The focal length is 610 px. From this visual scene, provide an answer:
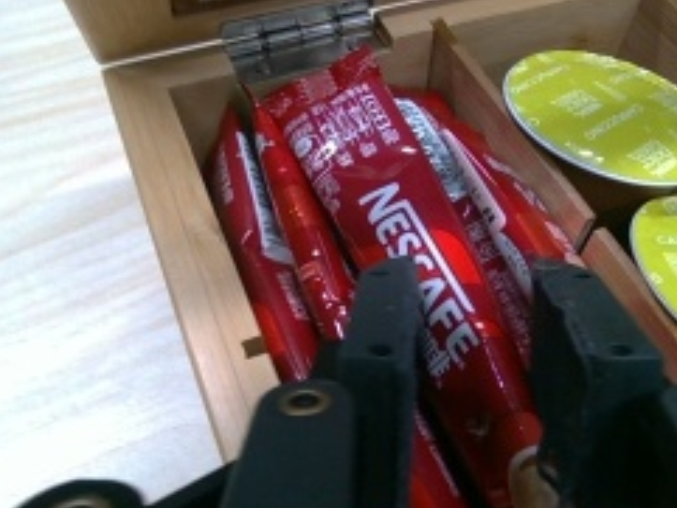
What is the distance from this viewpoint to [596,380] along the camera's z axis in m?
0.07

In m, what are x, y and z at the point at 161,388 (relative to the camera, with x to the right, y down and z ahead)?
(-0.049, 0.039, 0.181)

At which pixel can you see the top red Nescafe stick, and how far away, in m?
(419, 245), 0.110 m

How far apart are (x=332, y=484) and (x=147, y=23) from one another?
0.11 metres

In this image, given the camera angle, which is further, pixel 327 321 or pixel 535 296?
pixel 327 321

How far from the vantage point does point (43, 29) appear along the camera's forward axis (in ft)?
0.91

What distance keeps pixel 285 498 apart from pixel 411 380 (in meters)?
0.02

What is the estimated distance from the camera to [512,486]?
89mm

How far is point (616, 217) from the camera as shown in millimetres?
128

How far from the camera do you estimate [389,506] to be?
0.239ft

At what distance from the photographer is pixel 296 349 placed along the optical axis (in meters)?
0.11

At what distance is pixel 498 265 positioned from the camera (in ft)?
0.37

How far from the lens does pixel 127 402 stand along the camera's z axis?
0.18 metres

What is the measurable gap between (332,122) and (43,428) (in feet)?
0.39

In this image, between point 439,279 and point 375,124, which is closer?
point 439,279

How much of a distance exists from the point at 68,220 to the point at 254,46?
0.10 meters

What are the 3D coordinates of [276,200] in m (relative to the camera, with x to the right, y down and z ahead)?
(-0.012, -0.011, 0.129)

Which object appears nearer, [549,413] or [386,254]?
[549,413]
